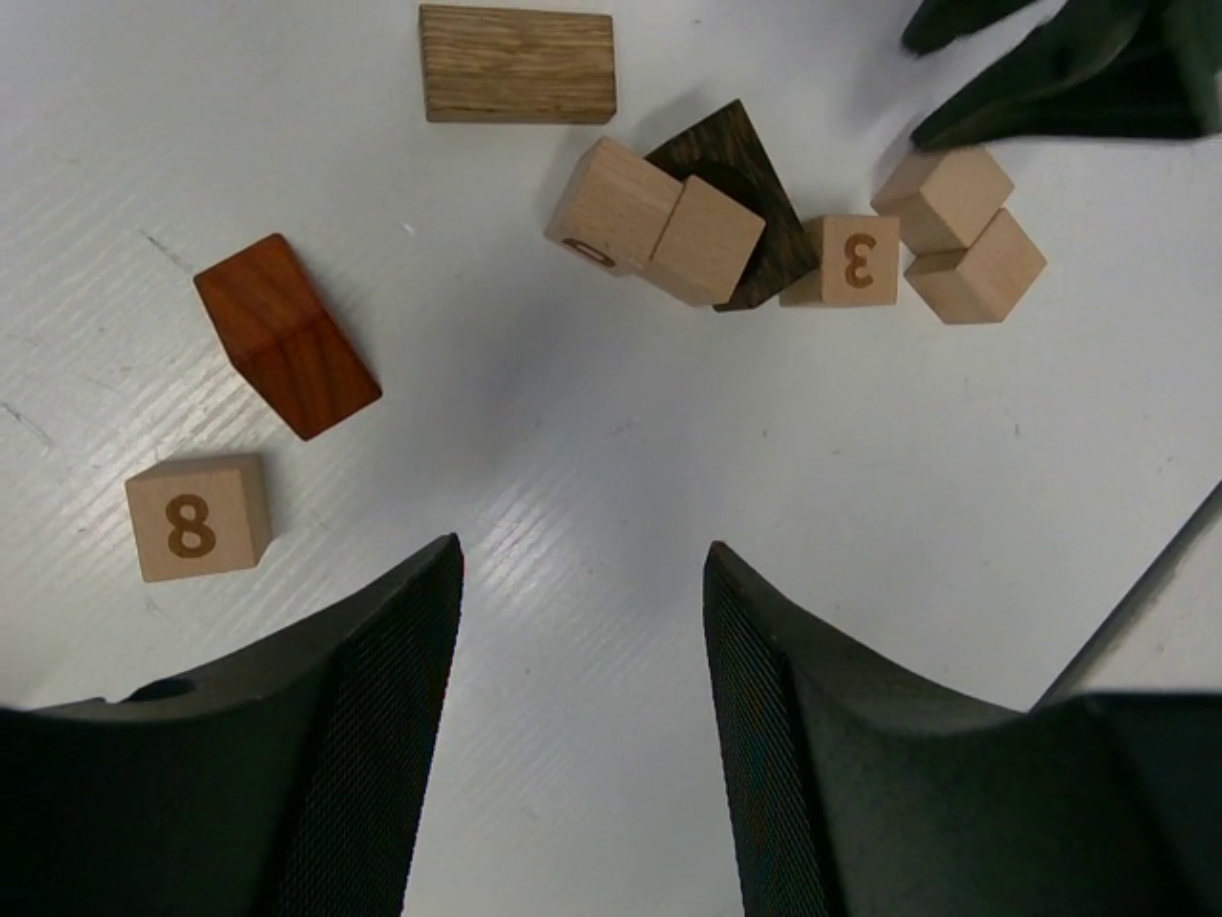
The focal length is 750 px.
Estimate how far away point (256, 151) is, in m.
0.222
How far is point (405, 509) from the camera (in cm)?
25.1
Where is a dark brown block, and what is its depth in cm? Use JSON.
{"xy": [281, 339], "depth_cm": 20.6}
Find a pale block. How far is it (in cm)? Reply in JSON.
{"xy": [978, 285], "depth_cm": 26.7}
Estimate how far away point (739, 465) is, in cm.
28.4
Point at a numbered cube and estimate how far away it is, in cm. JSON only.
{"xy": [860, 247], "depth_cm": 25.2}
